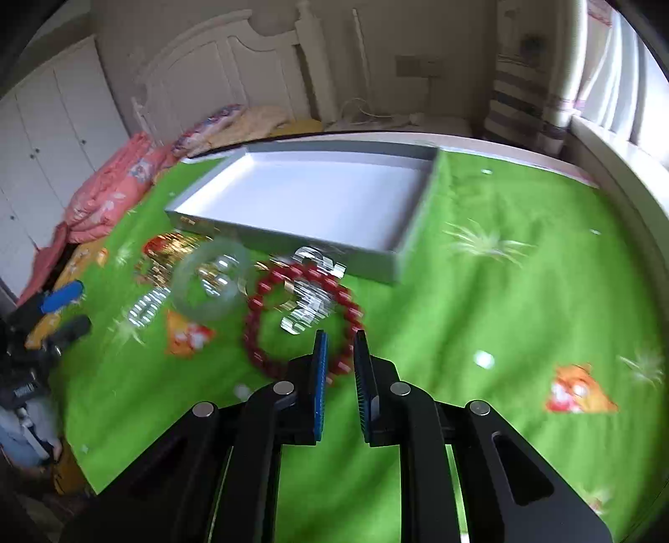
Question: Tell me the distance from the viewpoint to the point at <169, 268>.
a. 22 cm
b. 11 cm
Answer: a.

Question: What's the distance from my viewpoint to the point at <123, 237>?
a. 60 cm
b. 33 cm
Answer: b.

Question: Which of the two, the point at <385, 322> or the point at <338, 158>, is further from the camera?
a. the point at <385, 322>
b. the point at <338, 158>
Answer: b.

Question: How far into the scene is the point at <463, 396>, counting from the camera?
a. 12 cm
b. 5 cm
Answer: a.

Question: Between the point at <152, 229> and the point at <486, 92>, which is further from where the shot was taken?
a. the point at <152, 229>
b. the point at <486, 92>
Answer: b.

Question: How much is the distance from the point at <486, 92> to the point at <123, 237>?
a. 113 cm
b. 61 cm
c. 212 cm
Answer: a.

